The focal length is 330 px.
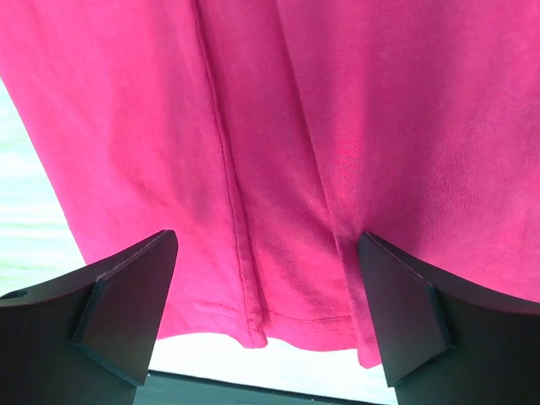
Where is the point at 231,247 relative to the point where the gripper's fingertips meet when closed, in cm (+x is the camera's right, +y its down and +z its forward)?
(-1.6, 0.4, 1.1)

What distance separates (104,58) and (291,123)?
0.274ft

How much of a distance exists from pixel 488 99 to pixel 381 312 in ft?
0.27

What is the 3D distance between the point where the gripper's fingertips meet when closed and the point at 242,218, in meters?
0.01

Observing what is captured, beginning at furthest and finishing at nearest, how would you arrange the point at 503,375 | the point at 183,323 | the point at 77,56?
the point at 183,323 → the point at 77,56 → the point at 503,375

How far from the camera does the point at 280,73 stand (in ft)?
0.41

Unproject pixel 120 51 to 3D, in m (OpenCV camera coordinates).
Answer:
(-0.062, -0.062, 0.134)

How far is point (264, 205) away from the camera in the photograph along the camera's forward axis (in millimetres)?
148

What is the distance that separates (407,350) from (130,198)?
137 mm

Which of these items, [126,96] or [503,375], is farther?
[126,96]

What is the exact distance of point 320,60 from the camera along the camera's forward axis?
0.12 metres

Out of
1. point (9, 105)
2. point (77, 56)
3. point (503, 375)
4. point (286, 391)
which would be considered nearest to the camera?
point (503, 375)

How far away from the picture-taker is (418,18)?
4.15 inches

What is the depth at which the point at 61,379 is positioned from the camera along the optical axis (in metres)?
0.07

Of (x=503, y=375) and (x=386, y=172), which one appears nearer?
(x=503, y=375)

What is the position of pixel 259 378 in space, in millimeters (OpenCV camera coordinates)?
(-8, 117, 218)

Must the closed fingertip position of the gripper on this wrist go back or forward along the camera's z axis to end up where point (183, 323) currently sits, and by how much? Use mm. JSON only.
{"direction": "forward", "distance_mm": 48}

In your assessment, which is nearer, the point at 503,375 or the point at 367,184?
the point at 503,375

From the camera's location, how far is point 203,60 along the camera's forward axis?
12.5 centimetres

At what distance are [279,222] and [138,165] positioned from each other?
0.07 m

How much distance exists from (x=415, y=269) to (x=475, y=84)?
0.07 meters

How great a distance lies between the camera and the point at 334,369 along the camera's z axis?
0.646ft

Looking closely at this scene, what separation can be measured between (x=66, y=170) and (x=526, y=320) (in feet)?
0.62

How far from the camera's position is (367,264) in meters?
0.14

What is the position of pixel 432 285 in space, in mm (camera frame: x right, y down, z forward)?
(43, 22, 87)

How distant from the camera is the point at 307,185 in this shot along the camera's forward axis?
13.9 centimetres

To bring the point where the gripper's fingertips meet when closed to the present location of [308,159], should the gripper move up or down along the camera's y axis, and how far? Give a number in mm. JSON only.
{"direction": "up", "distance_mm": 35}
